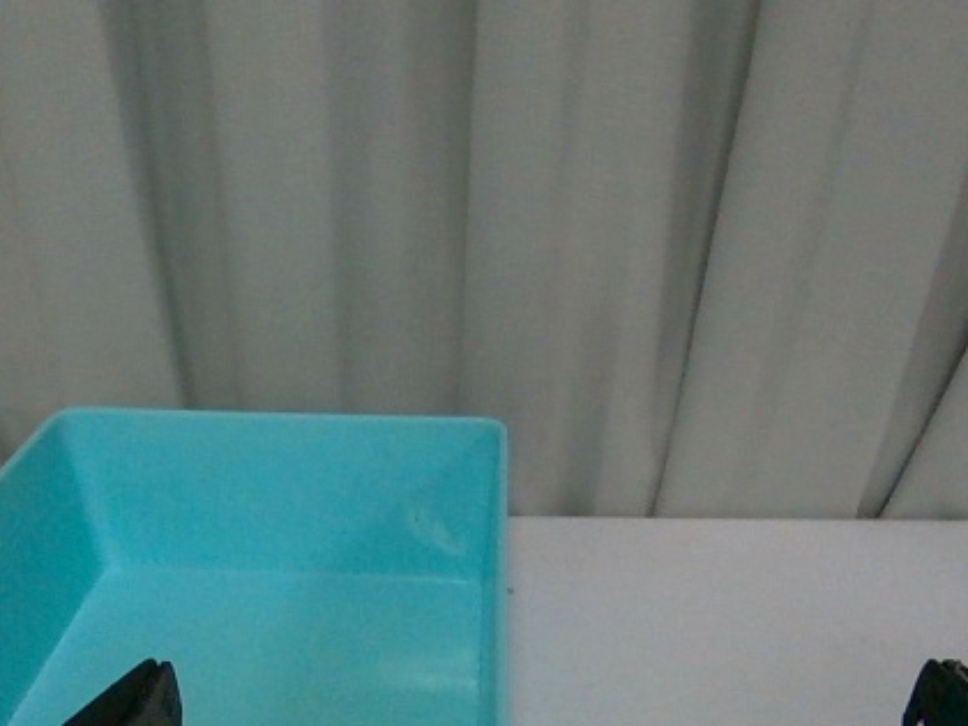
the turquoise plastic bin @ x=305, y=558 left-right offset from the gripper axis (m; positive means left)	0.091
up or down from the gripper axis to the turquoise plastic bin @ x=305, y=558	down
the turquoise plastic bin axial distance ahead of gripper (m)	0.351
